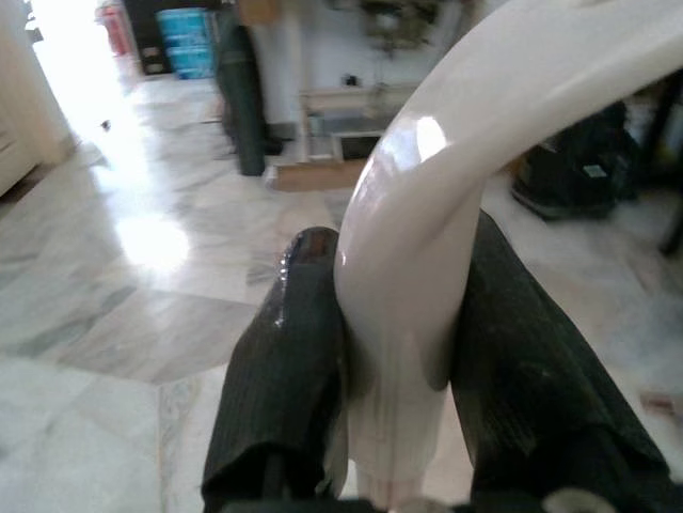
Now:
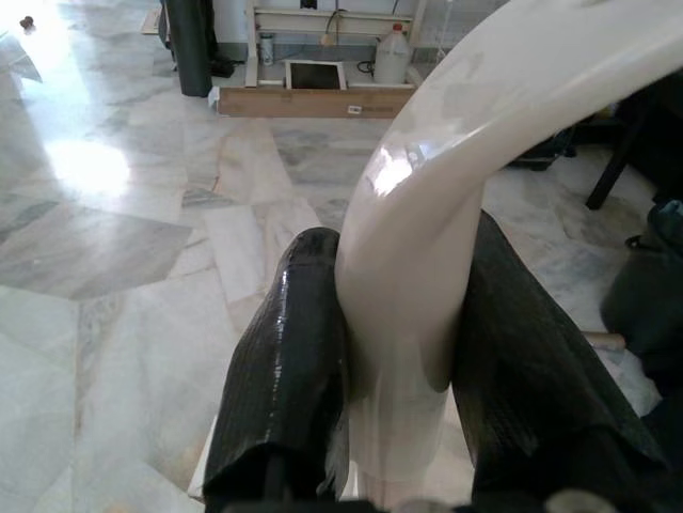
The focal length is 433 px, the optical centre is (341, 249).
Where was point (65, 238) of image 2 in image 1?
[143, 323]
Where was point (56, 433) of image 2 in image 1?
out of view
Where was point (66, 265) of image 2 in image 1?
[146, 349]
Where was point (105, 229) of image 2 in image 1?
[178, 311]
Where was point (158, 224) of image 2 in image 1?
[227, 303]
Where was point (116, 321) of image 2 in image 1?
[194, 404]
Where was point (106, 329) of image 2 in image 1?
[185, 413]
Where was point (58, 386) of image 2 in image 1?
[143, 474]
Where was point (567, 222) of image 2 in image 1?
[641, 273]
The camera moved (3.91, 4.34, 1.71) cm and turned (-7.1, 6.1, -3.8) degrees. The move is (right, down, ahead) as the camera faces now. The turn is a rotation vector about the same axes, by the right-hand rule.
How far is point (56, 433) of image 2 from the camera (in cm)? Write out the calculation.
Match in image 1: out of view, so can't triangulate
Estimated depth ≈ 74.1 cm
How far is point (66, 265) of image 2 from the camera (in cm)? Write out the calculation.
Match in image 1: (146, 349)
Lens distortion: small
Corrected for the turn = (146, 349) rotated by (7.1, -6.1, 3.8) degrees = (87, 283)
Shift in x = 87 − 66 = 21 px
Pixels from centre = 87 − 341 = -254 px
Depth = (focal length × move right − pixels from centre × move ahead) ÷ shift = (433 × 3.91 − (-254) × 1.71) ÷ 21 = (1693.03 − (-434.34)) ÷ 21 = 2127.37 ÷ 21 = 101.3 cm
